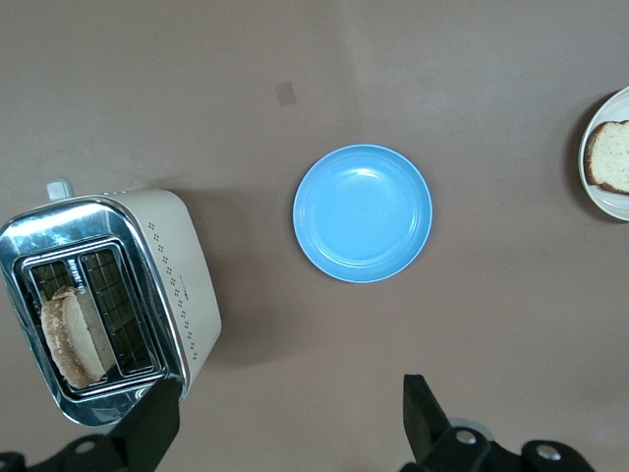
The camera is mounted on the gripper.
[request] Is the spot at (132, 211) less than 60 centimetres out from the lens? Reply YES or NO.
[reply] YES
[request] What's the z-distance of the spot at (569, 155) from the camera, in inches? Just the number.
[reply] 22.0
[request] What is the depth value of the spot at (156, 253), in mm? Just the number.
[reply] 407
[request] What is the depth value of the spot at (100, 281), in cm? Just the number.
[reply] 41.8
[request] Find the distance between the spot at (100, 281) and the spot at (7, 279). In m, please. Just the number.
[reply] 0.085
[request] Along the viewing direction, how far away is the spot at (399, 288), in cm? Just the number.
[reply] 58.9
